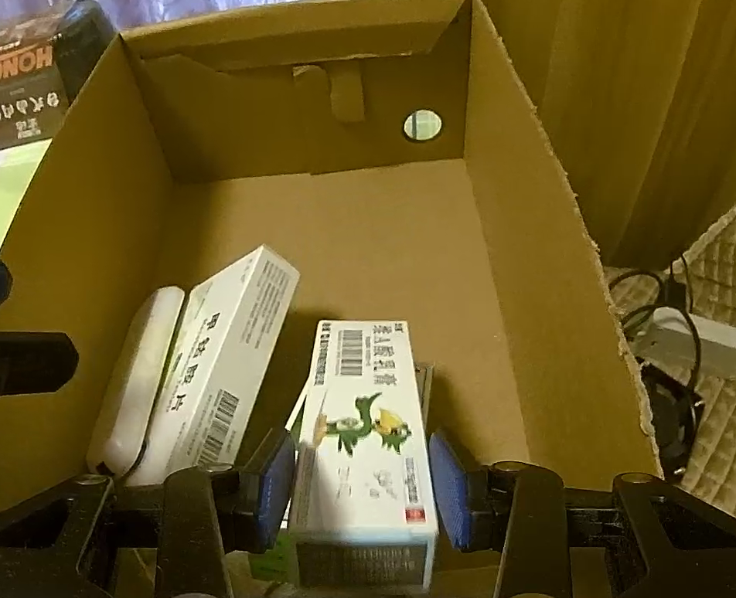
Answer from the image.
- deeper object, the surface at (296, 120) vs the surface at (424, 558): surface at (296, 120)
- foreground pick, the surface at (659, 266) vs the surface at (3, 5): surface at (659, 266)
- d(the surface at (659, 266), the surface at (393, 381)) (metres): 0.877
- the surface at (449, 410) z distance from camera (metres): 0.281
- point-to-point distance the surface at (449, 410)–the surface at (296, 120) (metres): 0.200
- the surface at (393, 381) depth (metres): 0.141
- the surface at (484, 276) observed depth (metres): 0.328
